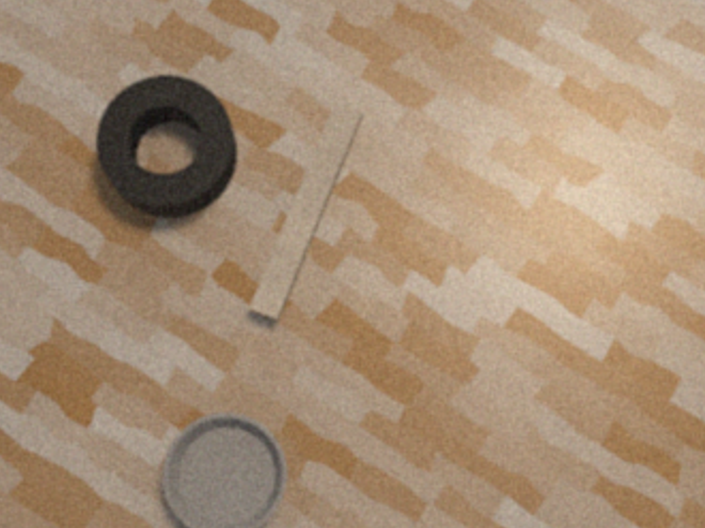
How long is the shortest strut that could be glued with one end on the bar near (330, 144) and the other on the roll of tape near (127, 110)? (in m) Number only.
0.032
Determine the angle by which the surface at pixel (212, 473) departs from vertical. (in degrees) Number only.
90
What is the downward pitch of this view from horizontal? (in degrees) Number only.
75
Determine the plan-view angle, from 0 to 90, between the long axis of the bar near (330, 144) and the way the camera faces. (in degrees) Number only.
21
